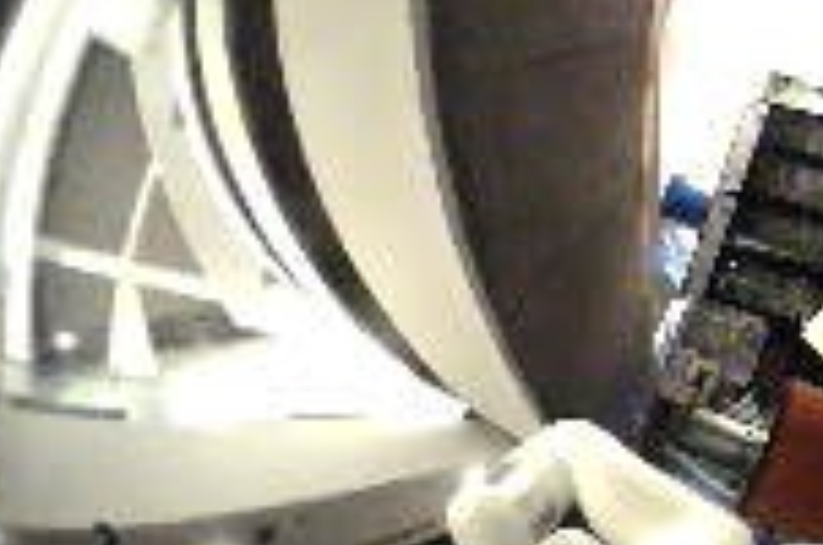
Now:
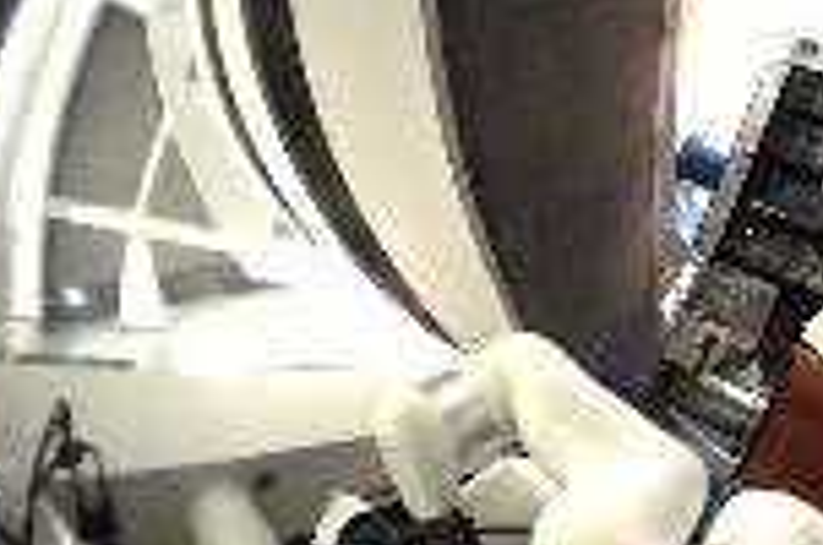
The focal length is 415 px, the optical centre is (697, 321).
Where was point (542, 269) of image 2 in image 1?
[537, 314]
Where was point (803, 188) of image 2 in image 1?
[786, 221]
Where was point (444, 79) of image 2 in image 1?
[438, 124]
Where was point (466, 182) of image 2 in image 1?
[460, 228]
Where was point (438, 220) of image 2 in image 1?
[434, 267]
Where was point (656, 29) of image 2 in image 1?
[639, 74]
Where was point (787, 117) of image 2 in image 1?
[768, 153]
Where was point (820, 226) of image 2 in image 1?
[804, 259]
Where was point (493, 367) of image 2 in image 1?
[549, 453]
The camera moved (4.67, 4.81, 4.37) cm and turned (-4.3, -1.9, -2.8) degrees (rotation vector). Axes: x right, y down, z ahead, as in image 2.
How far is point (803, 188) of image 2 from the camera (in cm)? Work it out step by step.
Match in image 1: (786, 221)
Lens distortion: small
Corrected for the turn = (786, 221) rotated by (4.3, 1.9, 2.8) degrees = (808, 191)
Parallax in x = 808 − 803 = 5 px, too small to triangulate
Depth ≈ 340.0 cm
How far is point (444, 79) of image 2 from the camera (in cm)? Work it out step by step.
Match in image 1: (438, 124)
Lens distortion: too large to triangulate
Depth ≈ 124.7 cm
